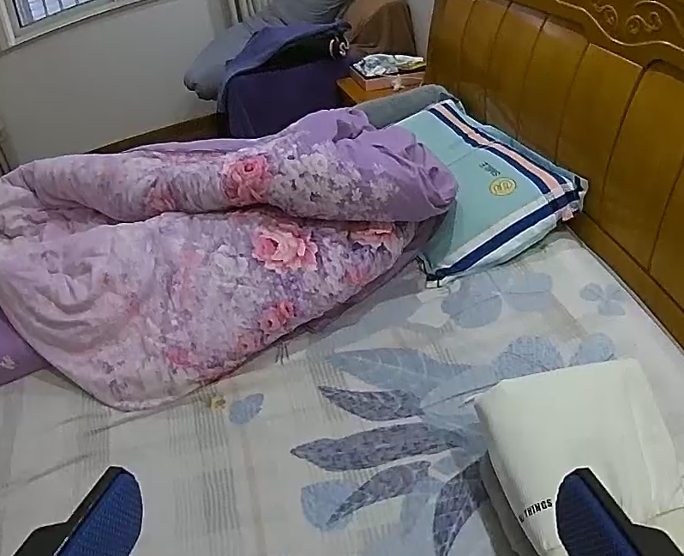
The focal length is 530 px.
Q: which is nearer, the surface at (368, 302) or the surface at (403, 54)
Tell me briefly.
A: The surface at (368, 302).
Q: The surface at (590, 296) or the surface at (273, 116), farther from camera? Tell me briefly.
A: The surface at (273, 116).
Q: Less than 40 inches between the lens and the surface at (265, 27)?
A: No
